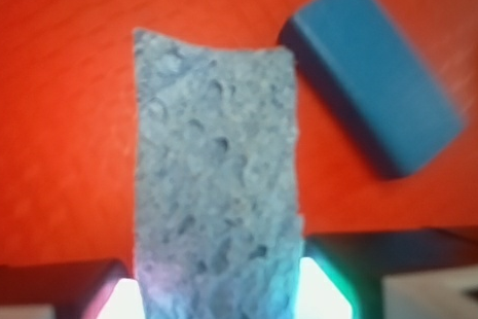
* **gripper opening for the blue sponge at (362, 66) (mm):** 30
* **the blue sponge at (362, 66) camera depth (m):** 0.10
